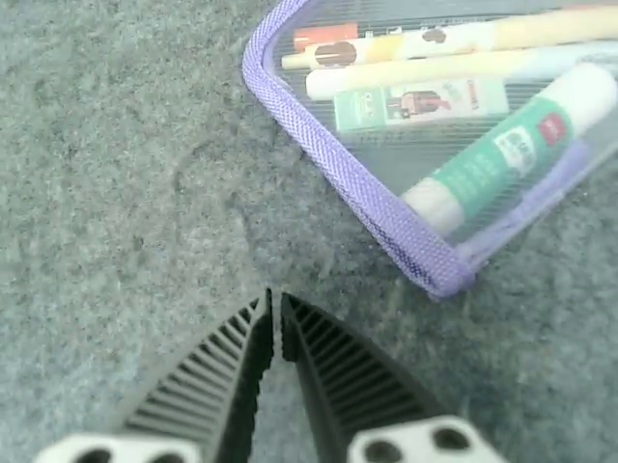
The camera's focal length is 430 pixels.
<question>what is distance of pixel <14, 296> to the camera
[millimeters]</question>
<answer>165 mm</answer>
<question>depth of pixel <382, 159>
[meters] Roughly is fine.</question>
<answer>0.16 m</answer>
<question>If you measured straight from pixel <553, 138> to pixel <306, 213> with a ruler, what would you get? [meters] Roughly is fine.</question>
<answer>0.08 m</answer>
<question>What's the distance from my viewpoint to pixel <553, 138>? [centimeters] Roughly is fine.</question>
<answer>14 cm</answer>
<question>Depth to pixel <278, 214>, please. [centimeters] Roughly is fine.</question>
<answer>16 cm</answer>
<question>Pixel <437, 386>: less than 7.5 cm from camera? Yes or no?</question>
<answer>no</answer>
